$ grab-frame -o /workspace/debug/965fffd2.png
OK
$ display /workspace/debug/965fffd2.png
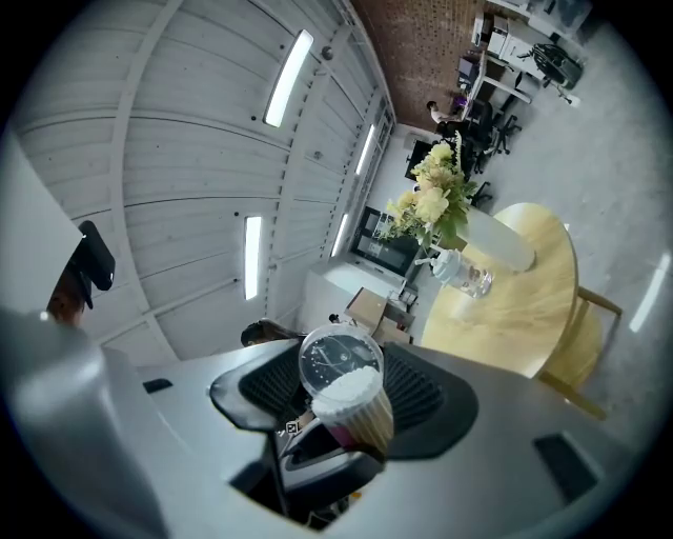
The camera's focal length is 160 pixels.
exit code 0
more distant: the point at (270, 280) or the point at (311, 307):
the point at (311, 307)
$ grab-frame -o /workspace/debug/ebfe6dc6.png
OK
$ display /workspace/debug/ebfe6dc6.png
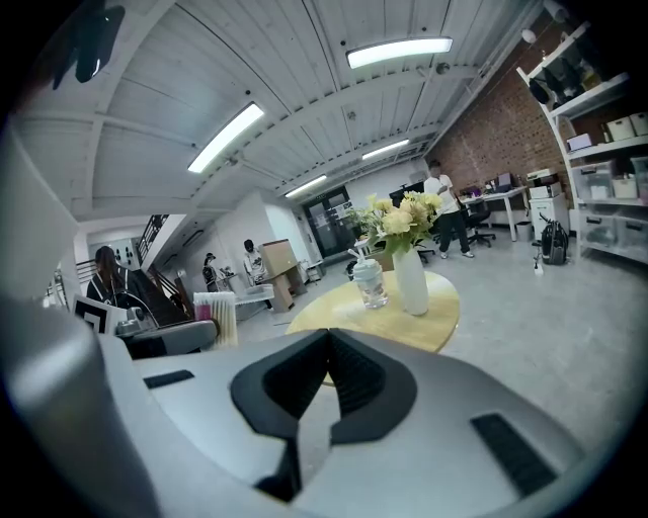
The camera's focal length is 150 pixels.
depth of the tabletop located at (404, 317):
1.2 feet
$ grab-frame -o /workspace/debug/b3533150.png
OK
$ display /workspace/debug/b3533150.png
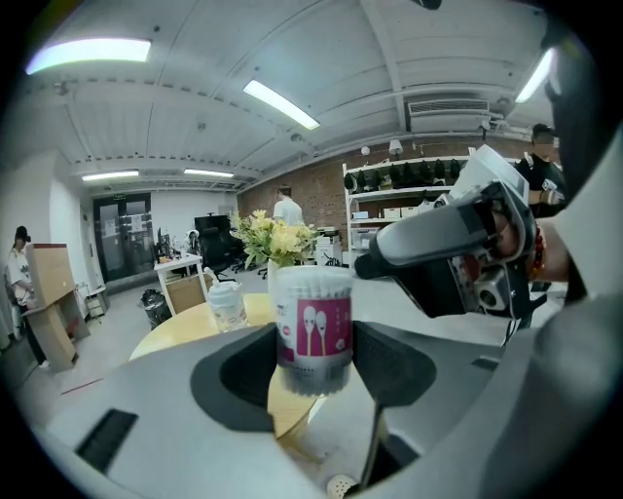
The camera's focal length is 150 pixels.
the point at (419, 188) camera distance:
5.5 feet
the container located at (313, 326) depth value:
0.2 feet
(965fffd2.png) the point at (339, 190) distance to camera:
12.2 feet
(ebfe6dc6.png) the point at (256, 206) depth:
11.3 feet
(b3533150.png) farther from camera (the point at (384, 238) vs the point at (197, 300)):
the point at (197, 300)
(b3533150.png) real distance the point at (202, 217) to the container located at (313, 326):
17.3 feet
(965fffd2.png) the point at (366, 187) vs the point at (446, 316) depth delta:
12.9 feet
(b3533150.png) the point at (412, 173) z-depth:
5.5 feet
